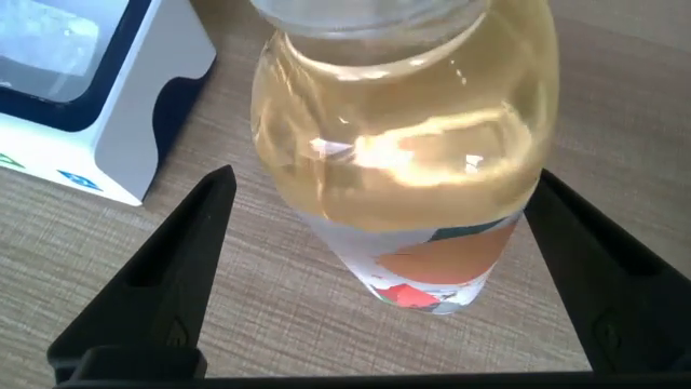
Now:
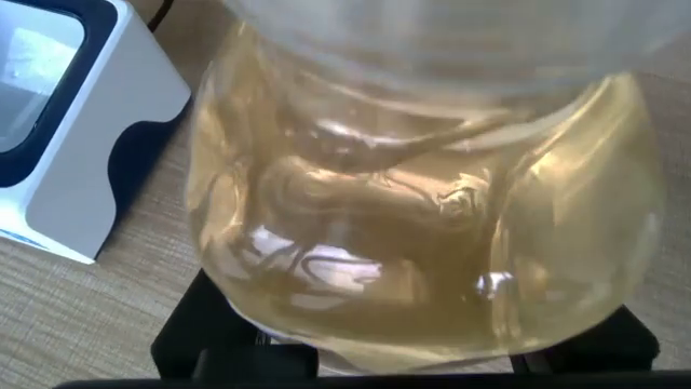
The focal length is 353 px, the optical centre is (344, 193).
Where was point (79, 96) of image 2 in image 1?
[130, 52]
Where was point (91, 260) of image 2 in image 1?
[139, 202]
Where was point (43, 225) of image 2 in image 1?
[106, 163]
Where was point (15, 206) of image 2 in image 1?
[87, 146]
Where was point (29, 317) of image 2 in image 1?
[88, 251]
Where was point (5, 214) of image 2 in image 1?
[78, 154]
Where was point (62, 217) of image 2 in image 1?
[119, 160]
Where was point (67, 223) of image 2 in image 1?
[122, 166]
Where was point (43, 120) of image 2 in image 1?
[100, 72]
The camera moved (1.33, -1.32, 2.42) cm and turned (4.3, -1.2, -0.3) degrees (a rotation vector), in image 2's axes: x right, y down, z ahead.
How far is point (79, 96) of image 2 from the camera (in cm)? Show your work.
In image 1: (130, 52)
Lens distortion: small
Corrected for the turn = (130, 52) rotated by (-4.3, 1.2, 0.3) degrees = (146, 82)
Shift in x = 146 - 79 = 67 px
Pixels from centre = 146 - 344 = -198 px
Depth = (focal length × move right - pixels from centre × move ahead) / shift = (353 × 1.33 - (-198) × 2.42) / 67 = (469.49 - (-479.16)) / 67 = 948.65 / 67 = 14.2 cm
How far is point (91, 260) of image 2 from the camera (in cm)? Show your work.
In image 1: (139, 202)
Lens distortion: small
Corrected for the turn = (139, 202) rotated by (-4.3, 1.2, 0.3) degrees = (148, 227)
Shift in x = 148 - 91 = 57 px
Pixels from centre = 148 - 344 = -196 px
Depth = (focal length × move right - pixels from centre × move ahead) / shift = (353 × 1.33 - (-196) × 2.42) / 57 = (469.49 - (-474.32)) / 57 = 943.81 / 57 = 16.6 cm
